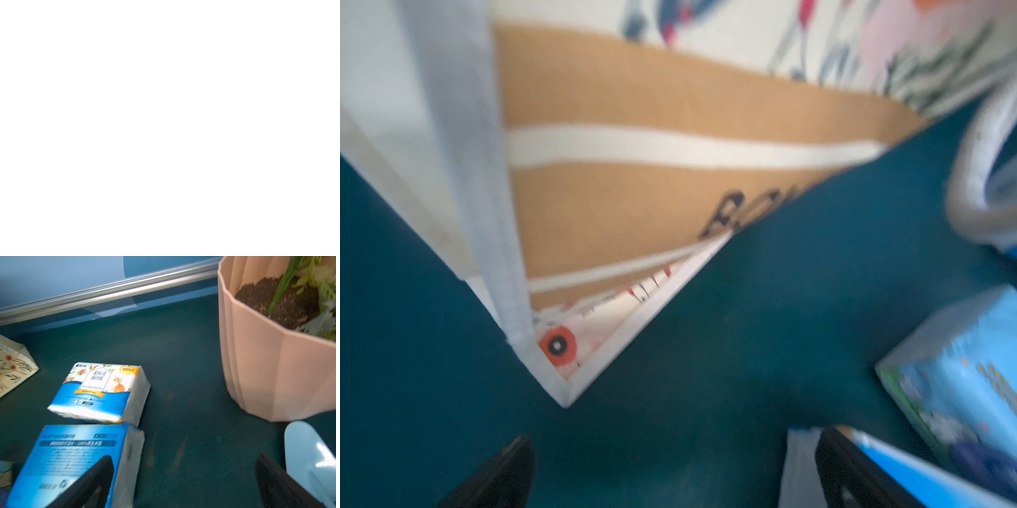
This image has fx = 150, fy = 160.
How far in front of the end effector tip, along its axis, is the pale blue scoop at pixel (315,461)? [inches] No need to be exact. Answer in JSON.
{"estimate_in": 3}
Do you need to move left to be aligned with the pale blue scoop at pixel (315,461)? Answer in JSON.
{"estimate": false}
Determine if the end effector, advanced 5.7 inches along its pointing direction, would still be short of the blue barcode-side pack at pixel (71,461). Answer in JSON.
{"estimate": false}
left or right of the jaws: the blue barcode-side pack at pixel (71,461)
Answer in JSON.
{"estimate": "left"}
